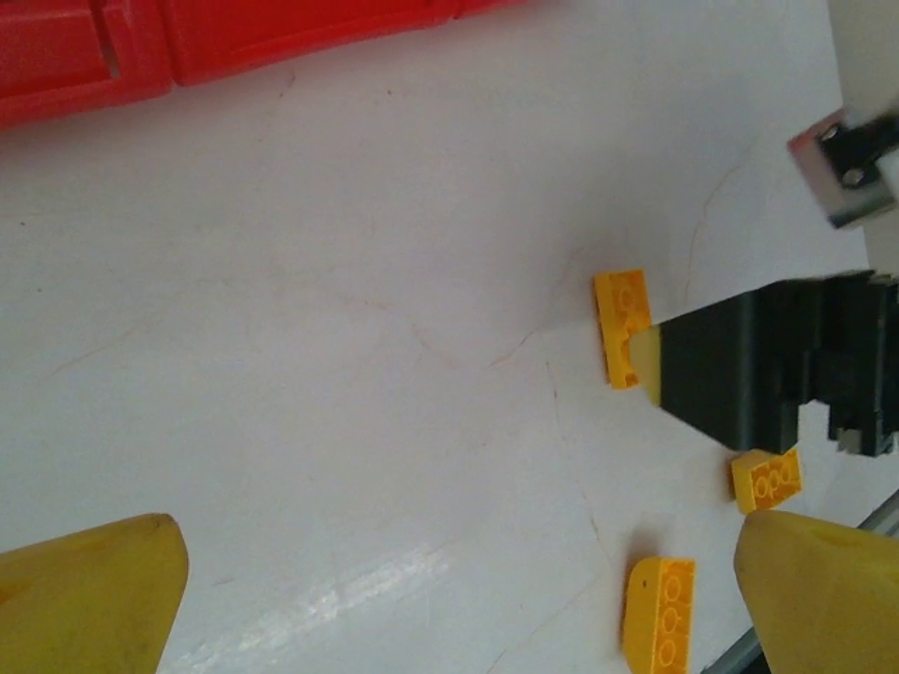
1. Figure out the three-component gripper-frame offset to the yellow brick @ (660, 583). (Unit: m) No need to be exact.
right 0.11; down 0.17; forward 0.13
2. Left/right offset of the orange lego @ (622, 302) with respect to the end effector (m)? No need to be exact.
right 0.09
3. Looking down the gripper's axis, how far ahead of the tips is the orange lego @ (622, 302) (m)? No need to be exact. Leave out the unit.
0.21
